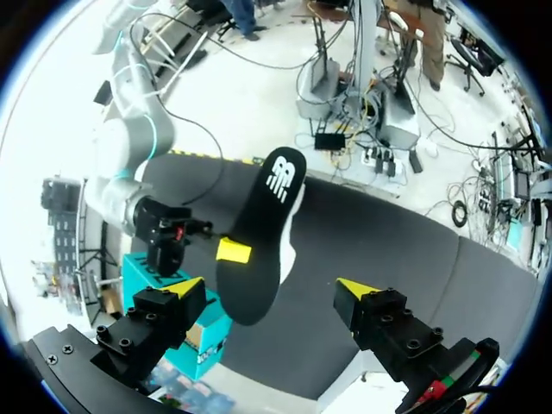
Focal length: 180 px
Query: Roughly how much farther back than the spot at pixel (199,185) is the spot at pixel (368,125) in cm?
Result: Roughly 38.4 centimeters.
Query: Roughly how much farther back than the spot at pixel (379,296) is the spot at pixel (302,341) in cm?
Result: Roughly 34.5 centimeters.
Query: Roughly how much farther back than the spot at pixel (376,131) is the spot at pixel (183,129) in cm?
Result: Roughly 72.2 centimeters.
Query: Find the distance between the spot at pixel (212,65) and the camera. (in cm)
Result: Roughly 166.5 centimeters.
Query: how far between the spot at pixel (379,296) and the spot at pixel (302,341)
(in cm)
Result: Roughly 47.4 centimeters.
